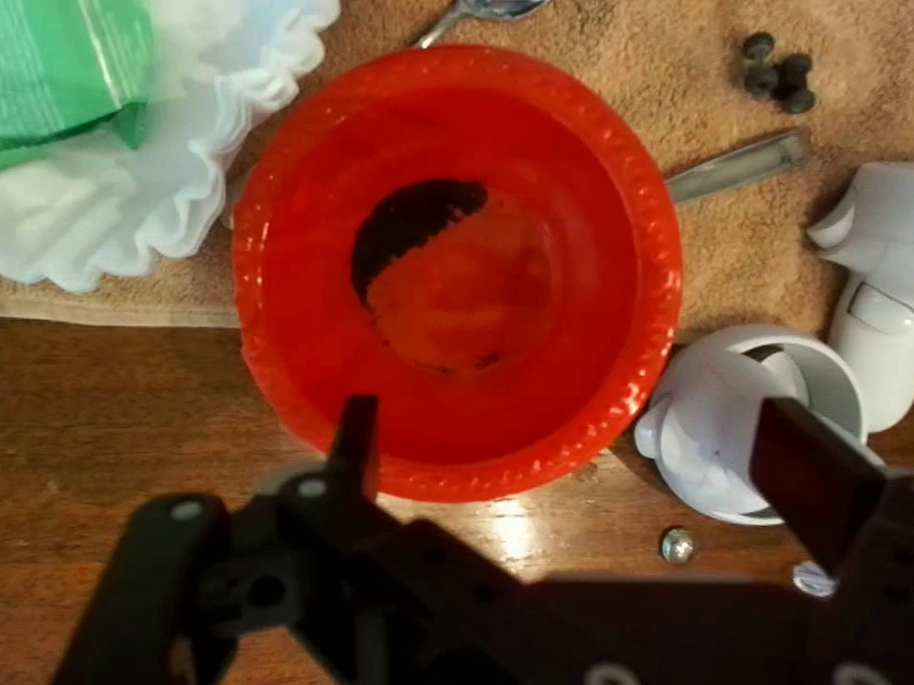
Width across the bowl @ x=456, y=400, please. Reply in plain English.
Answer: Best guess: 146 millimeters.
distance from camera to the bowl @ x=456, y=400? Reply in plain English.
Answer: 267 millimeters.
